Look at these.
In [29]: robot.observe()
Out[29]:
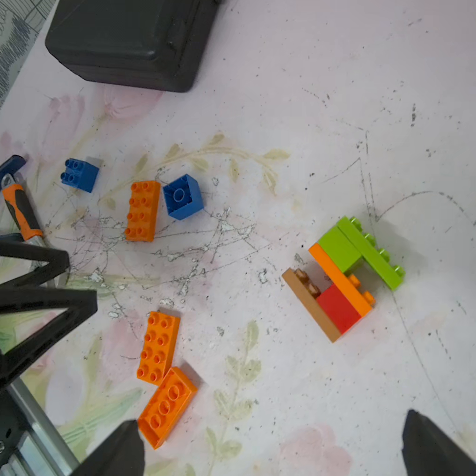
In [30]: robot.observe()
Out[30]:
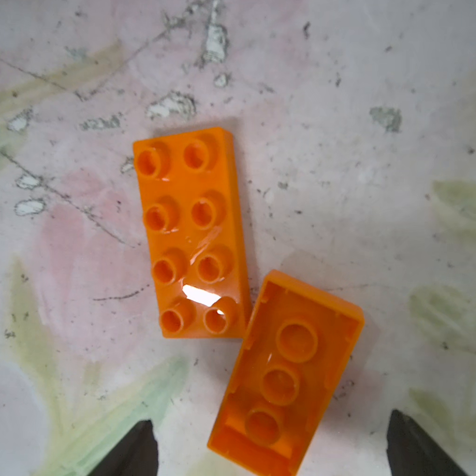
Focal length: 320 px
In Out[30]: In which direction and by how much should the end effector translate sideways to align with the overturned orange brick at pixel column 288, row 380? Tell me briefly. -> Best guess: 5 mm to the right.
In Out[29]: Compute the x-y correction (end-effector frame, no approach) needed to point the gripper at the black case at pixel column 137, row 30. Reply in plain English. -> Needs 138 mm to the left and 137 mm up to point at the black case at pixel column 137, row 30.
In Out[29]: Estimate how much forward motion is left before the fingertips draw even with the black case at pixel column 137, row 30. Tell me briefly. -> Something like 316 mm.
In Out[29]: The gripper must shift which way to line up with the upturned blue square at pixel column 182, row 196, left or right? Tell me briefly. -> Left, as far as I can tell.
